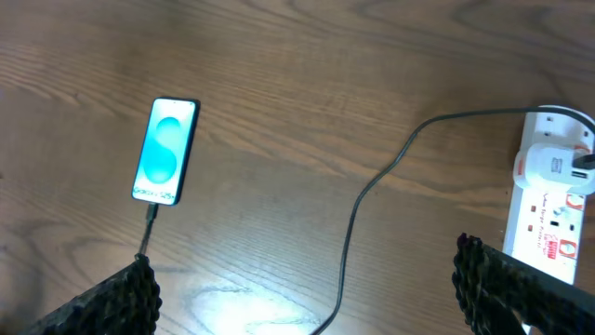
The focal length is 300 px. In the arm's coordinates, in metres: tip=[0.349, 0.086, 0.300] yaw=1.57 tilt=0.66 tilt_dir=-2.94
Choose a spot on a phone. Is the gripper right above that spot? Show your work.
Phone: at (174, 112)
Spot straight below the gripper: (330, 243)
Offset right in the image ≈ -0.229 m
Offset up in the image ≈ 0.188 m
Image right, in the arm's axes = (cos(yaw), sin(yaw)) = (cos(1.57), sin(1.57)) = (0.001, 1.000)
Image up, in the arm's axes = (-sin(yaw), cos(yaw)) = (-1.000, 0.001)
Move = offset right × image right + offset up × image up = -0.229 × (0.001, 1.000) + 0.188 × (-1.000, 0.001) = (-0.188, -0.229) m
Goal = tip + move = (0.349, 0.086) + (-0.188, -0.229) = (0.161, -0.143) m
Distance to move = √((-0.188)² + (-0.229)²) = 0.296 m
Lined up (within 0.02 m)? 0.296 ≥ 0.02, so no
